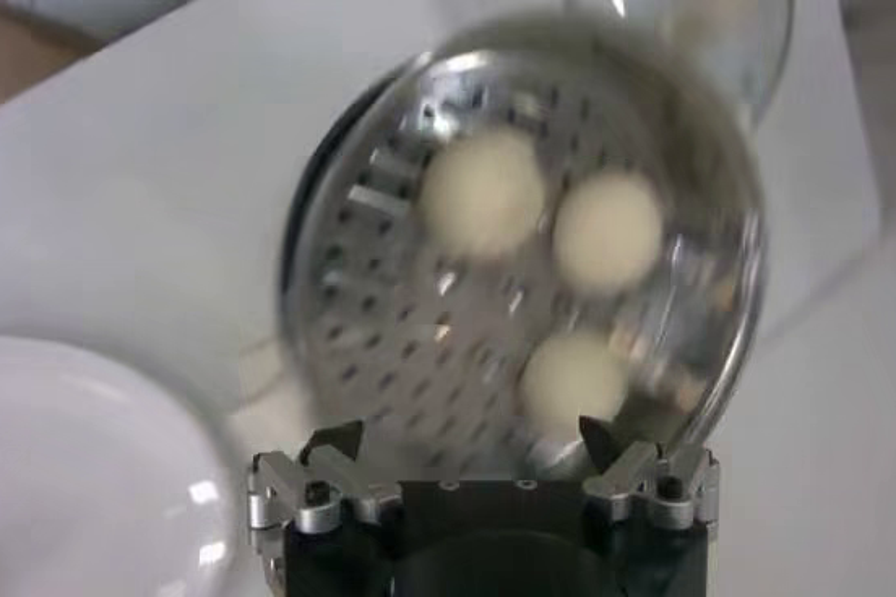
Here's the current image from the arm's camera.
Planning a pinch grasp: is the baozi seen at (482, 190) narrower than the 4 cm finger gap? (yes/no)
no

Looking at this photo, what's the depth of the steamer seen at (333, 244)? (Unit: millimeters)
Roughly 309 mm from the viewpoint.

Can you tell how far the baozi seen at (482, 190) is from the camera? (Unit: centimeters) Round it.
30 cm or so.

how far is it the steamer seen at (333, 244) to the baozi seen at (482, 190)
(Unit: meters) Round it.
Best guess: 0.09 m.

